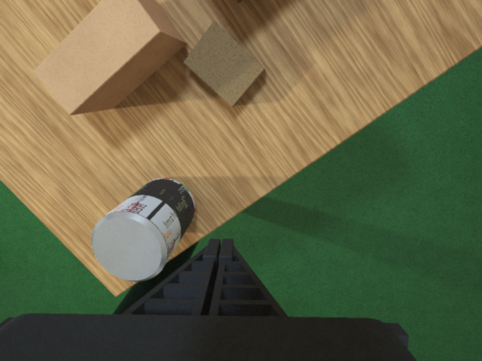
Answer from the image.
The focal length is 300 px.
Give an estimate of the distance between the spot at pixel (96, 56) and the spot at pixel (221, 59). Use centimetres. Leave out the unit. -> 11
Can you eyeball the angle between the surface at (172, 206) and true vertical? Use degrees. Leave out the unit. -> 0
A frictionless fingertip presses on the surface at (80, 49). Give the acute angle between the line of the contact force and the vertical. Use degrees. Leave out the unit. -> 0
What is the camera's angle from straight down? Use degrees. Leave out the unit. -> 19
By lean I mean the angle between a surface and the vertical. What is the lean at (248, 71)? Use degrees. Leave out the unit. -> 90
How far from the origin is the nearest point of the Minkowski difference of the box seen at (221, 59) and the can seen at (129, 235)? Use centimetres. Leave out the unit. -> 11
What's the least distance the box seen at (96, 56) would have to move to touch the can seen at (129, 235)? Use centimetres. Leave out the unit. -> 9
